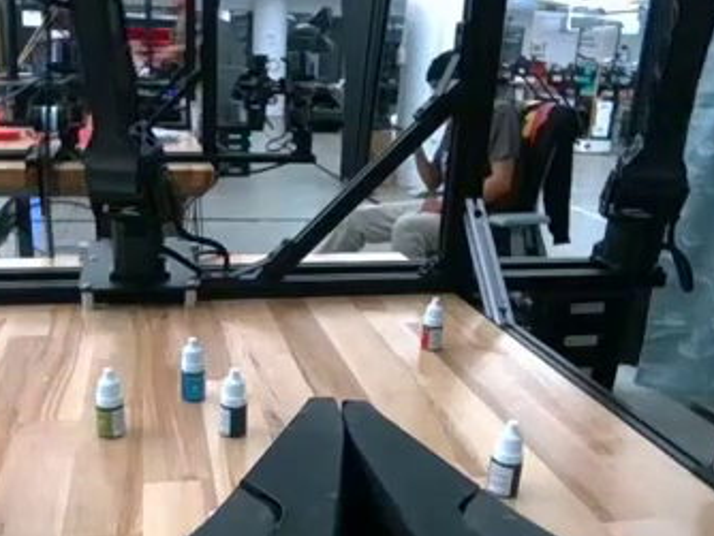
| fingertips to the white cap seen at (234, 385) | 387 millimetres |
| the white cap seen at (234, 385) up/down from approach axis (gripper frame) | 159 millimetres down |
